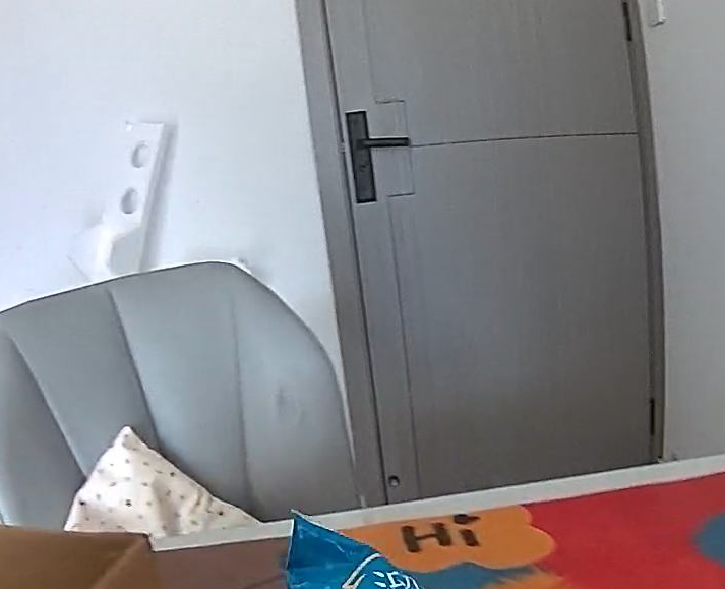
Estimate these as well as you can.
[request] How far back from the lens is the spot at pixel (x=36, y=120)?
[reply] 5.9 ft
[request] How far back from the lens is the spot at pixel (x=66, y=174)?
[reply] 6.0 ft
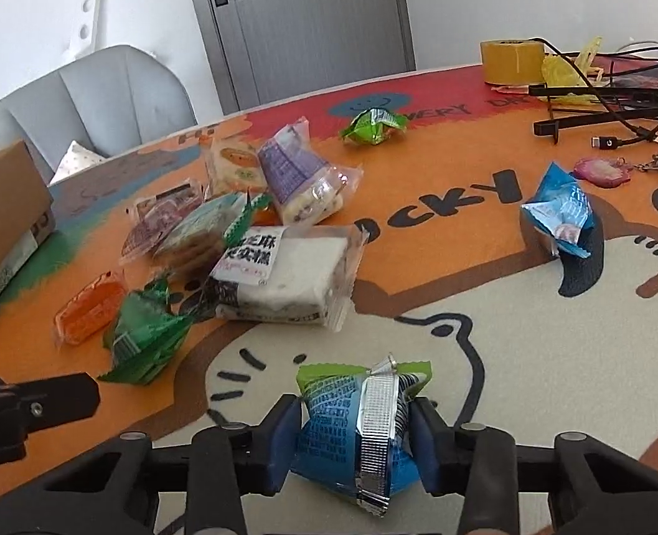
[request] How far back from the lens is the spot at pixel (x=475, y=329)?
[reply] 0.6 ft
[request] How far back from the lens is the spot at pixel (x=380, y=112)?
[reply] 1.2 ft
